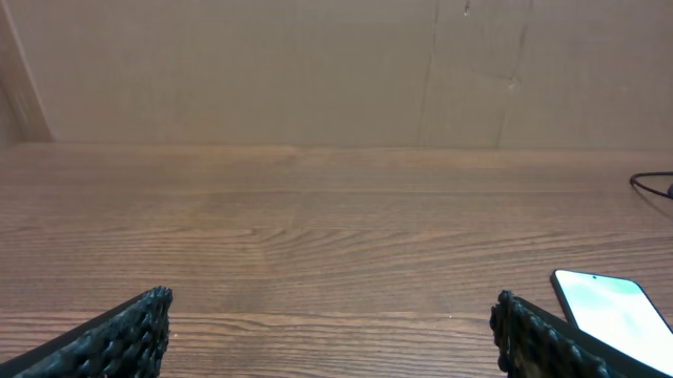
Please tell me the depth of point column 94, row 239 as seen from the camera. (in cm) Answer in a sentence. The camera is separated from point column 94, row 239 by 38.3 cm.
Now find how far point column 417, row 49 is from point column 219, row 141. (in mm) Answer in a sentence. As the crow flies, point column 219, row 141 to point column 417, row 49 is 376 mm.
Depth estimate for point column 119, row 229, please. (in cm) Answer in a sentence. The distance from the camera to point column 119, row 229 is 40.1 cm.
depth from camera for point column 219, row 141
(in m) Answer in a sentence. Point column 219, row 141 sits 0.616 m from the camera.
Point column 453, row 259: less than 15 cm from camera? no
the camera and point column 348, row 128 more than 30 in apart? no
